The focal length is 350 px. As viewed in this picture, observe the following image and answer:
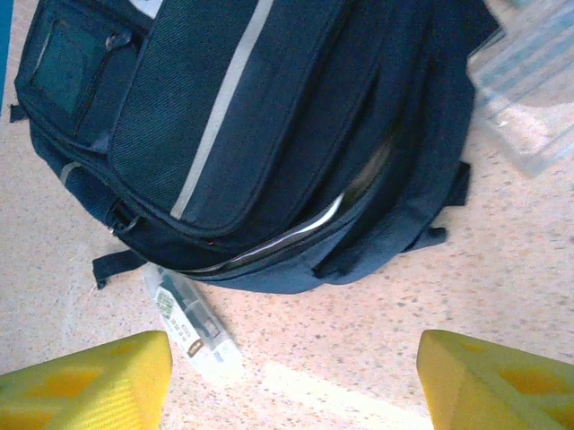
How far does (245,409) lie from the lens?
305mm

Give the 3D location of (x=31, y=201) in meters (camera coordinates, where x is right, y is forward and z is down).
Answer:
(-0.359, 0.486, -0.025)

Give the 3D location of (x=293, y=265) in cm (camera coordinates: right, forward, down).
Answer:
(0.3, 23.0, 3.1)

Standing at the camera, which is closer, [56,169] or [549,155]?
[549,155]

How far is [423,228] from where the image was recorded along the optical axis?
8.47 inches

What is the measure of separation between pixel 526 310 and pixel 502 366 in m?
0.182

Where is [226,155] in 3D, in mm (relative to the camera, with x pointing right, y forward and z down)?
(-44, 250, -45)

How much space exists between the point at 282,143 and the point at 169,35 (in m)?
0.141

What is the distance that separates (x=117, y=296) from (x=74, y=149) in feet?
0.538

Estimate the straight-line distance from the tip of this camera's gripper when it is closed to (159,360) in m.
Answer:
0.034

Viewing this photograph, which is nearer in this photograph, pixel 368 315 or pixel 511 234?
pixel 511 234

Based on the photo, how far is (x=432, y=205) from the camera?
0.206m

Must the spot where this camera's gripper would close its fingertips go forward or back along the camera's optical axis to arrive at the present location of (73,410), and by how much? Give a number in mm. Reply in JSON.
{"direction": "back", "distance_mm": 36}

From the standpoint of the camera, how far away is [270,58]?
0.752 ft

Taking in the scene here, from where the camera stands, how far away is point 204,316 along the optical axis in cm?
31.8

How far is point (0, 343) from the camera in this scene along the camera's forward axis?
503mm

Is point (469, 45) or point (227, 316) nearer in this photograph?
point (469, 45)

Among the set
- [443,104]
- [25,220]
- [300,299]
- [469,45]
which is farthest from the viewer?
[25,220]

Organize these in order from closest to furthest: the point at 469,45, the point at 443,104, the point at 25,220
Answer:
the point at 443,104 < the point at 469,45 < the point at 25,220

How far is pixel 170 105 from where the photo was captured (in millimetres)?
276

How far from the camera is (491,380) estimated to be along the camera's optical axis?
64 mm

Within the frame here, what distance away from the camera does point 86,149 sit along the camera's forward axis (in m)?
0.331

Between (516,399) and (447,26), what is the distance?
0.714ft

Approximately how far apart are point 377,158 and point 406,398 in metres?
0.171

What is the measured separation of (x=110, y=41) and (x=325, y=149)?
23.5 cm

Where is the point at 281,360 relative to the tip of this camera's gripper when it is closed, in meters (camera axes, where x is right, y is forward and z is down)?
(-0.007, 0.199, 0.084)

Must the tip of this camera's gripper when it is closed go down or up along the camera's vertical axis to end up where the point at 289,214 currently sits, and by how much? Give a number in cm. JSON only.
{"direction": "up", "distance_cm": 3.7}
